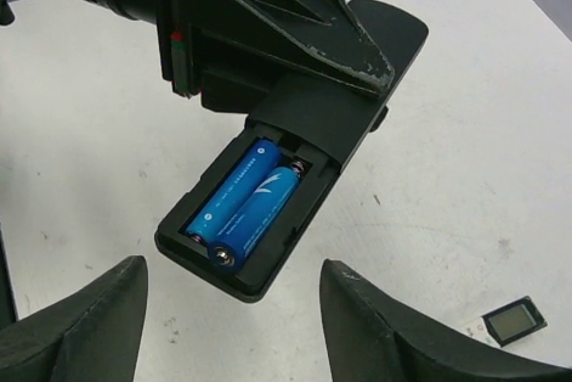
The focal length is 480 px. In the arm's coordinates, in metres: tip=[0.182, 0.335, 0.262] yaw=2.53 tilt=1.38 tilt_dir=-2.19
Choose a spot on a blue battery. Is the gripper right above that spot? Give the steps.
Blue battery: at (264, 156)
Spot straight below the gripper: (232, 270)
Gap right in the picture ~ 0.010 m
Gap up in the picture ~ 0.035 m
Picture right, in the arm's axes = (cos(yaw), sin(yaw)) = (cos(2.53), sin(2.53)) = (-0.819, 0.574)
Picture up, in the arm's axes = (-sin(yaw), cos(yaw)) = (-0.574, -0.819)
Move = gap right * picture right + gap up * picture up = 0.010 * (-0.819, 0.574) + 0.035 * (-0.574, -0.819) = (-0.028, -0.023) m
New position = tip + move = (0.182, 0.335) + (-0.028, -0.023) = (0.154, 0.312) m
Distance to move = sqrt((-0.028)**2 + (-0.023)**2) = 0.036 m
Lined up (within 0.02 m)? 0.036 >= 0.02, so no
